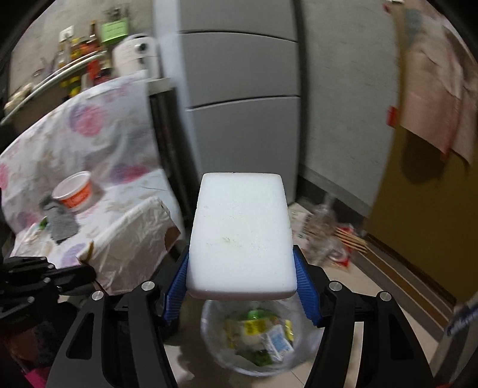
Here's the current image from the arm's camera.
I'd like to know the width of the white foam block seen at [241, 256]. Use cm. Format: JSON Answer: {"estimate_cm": 6.5}
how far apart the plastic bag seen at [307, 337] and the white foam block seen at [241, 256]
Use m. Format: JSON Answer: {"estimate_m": 0.392}
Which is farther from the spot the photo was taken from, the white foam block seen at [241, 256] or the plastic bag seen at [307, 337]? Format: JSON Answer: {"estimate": "plastic bag"}
